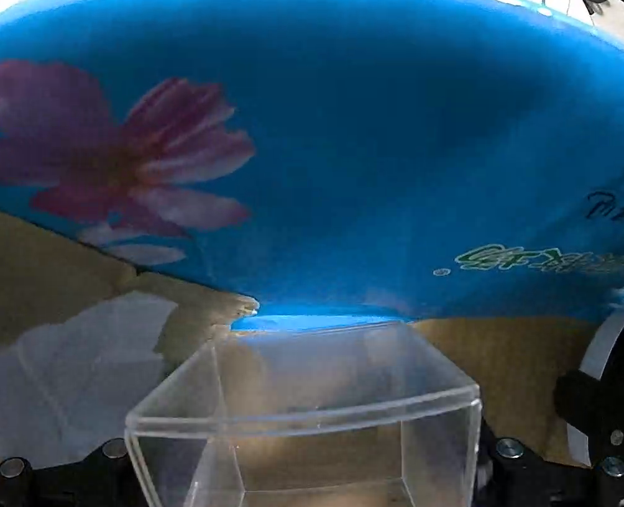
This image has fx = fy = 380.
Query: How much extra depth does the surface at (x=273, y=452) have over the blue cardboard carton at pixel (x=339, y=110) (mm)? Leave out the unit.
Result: 88
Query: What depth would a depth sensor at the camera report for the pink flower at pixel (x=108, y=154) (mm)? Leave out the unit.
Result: 51
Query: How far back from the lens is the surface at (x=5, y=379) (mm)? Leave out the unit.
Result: 65
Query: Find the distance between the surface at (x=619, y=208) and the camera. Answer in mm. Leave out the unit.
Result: 63
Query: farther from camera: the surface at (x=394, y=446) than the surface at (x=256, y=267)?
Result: yes
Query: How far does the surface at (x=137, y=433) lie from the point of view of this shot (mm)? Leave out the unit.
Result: 67
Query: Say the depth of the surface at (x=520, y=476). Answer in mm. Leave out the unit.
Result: 64
